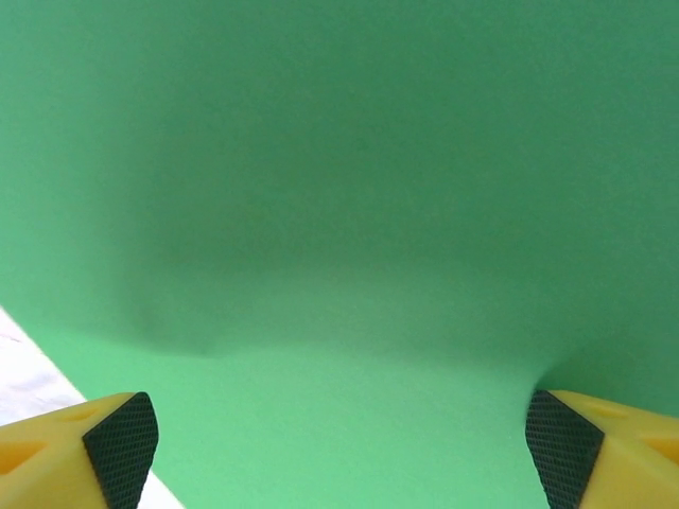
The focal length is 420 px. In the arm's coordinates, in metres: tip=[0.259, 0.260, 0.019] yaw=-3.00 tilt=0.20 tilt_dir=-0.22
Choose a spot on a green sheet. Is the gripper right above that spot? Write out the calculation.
Green sheet: at (326, 225)
Spot straight below the gripper: (348, 384)
Error right in the image ≈ -0.004 m
Error up in the image ≈ 0.041 m
Image right, in the arm's axes = (cos(yaw), sin(yaw)) = (cos(-3.00), sin(-3.00)) = (-0.990, -0.141)
Image up, in the arm's axes = (-sin(yaw), cos(yaw)) = (0.141, -0.990)
Move = error right * image right + error up * image up = -0.004 * (-0.990, -0.141) + 0.041 * (0.141, -0.990) = (0.010, -0.040) m
Target = tip + move = (0.259, 0.260) + (0.010, -0.040) = (0.269, 0.220) m
Length of the move = sqrt(0.010^2 + (-0.040)^2) = 0.041 m
Lined up (within 0.02 m)? 0.041 >= 0.02, so no
